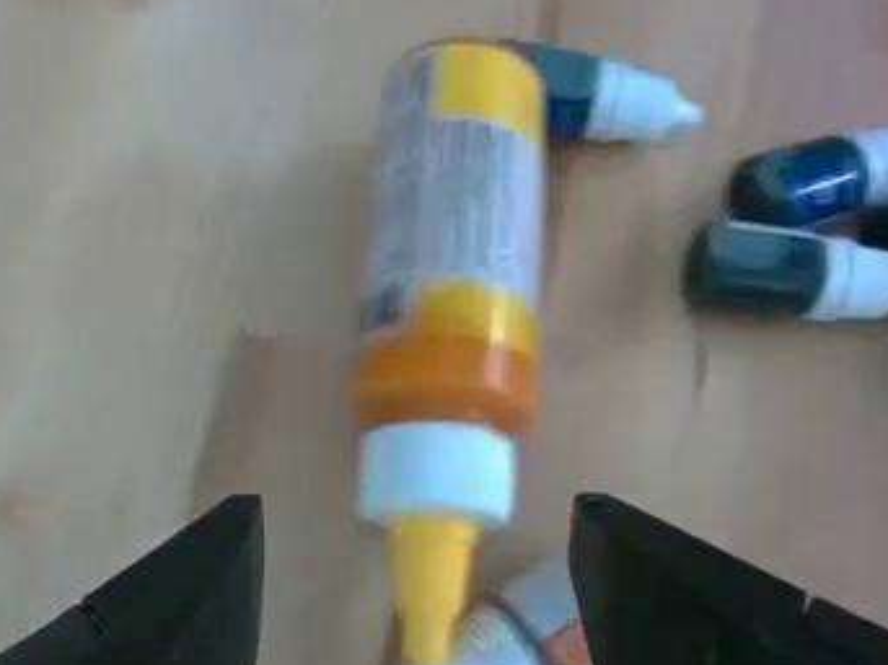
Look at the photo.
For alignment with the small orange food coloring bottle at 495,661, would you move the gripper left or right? right
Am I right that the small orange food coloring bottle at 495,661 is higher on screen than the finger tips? no
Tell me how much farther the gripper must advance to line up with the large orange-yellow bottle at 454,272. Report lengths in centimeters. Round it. 5 cm
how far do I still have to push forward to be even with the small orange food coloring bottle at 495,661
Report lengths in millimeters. 24 mm
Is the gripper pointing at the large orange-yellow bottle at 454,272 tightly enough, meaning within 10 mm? no
